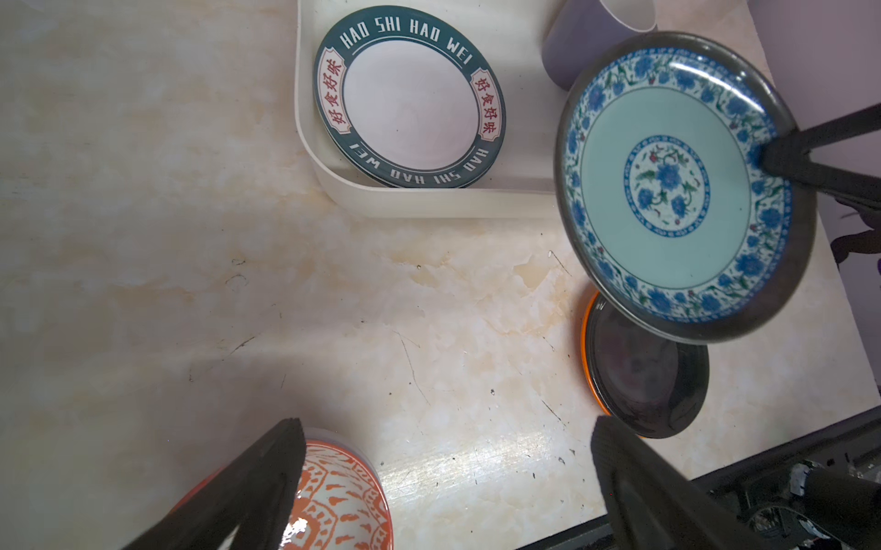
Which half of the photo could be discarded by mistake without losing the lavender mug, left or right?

Left.

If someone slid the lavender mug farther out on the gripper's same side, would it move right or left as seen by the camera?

Right.

